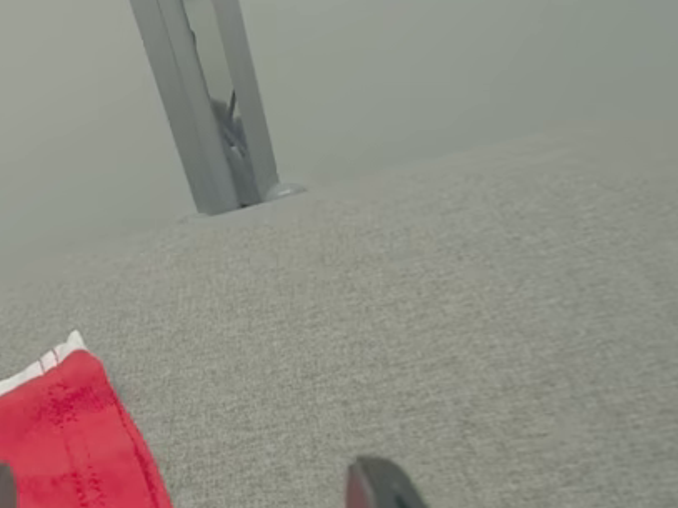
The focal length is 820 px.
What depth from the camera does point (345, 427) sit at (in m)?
0.209

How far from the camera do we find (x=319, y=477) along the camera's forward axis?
0.194m

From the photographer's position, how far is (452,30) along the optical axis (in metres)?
0.638

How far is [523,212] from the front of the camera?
30.0 cm

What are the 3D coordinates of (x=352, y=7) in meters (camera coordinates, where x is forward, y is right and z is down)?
(0.623, 0.005, -0.167)

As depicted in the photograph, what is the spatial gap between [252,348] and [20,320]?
107 millimetres

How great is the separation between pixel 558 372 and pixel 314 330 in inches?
2.84

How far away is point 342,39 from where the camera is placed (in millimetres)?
631

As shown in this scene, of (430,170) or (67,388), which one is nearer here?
(67,388)

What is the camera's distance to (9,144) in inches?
24.23

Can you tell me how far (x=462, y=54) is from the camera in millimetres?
645

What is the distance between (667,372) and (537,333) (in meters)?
0.034

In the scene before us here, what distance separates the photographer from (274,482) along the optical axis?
194mm

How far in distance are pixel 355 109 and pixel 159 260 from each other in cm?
35.1

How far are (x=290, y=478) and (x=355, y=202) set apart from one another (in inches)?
6.62

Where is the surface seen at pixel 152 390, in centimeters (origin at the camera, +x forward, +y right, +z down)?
(23.8, -5.5, 4.0)

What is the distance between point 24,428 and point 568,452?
0.141 m

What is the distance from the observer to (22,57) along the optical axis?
1.947 ft

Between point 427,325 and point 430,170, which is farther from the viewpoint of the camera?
point 430,170

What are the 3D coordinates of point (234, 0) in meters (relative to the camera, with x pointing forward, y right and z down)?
(0.611, -0.076, -0.174)
